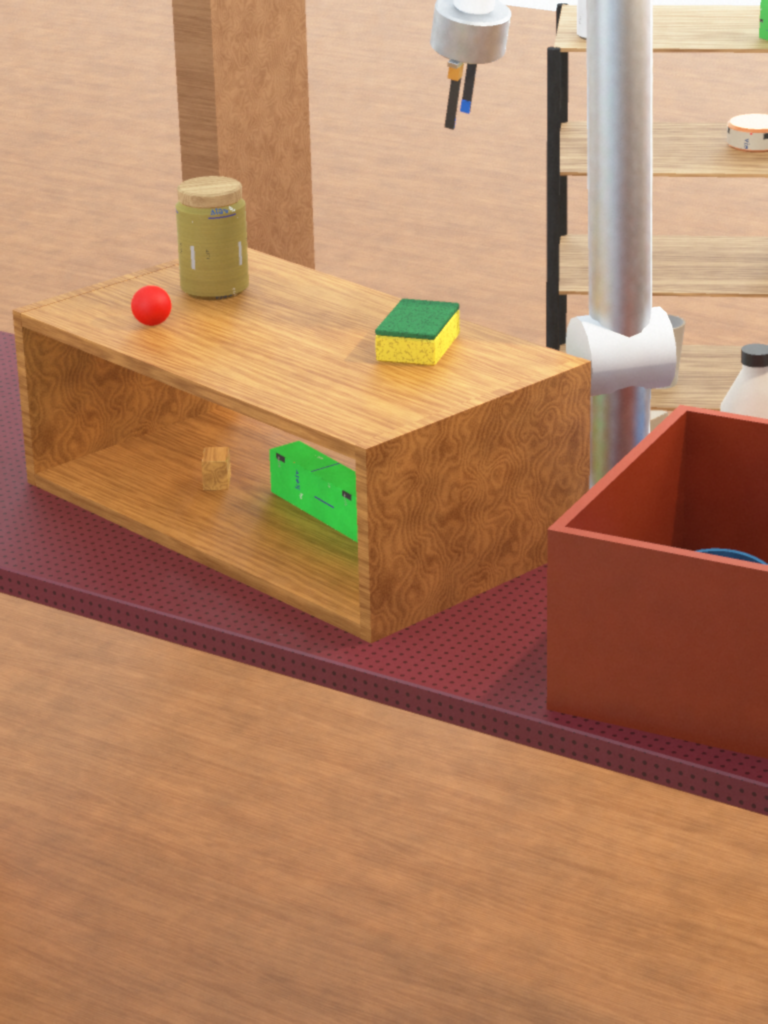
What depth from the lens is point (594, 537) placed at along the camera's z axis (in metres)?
2.093

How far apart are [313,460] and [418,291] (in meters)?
2.782

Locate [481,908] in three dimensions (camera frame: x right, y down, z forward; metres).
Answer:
(0.122, 0.495, 3.183)

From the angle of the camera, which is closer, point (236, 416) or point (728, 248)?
point (236, 416)

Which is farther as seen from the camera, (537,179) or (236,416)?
(537,179)

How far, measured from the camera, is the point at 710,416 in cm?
232.9

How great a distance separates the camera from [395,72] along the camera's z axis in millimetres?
6879

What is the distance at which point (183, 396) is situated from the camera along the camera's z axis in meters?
2.745

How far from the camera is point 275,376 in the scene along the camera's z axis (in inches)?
93.89

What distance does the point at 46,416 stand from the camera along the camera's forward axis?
262.1cm

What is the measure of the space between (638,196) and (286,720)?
1445mm

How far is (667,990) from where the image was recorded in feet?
9.894

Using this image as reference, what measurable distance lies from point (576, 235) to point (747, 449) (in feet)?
5.283

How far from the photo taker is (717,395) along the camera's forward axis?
375.9cm

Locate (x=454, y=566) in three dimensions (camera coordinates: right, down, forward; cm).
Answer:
(6.5, 5.0, 234.9)

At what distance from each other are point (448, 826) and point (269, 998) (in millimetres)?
438

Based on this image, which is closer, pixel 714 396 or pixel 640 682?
pixel 640 682
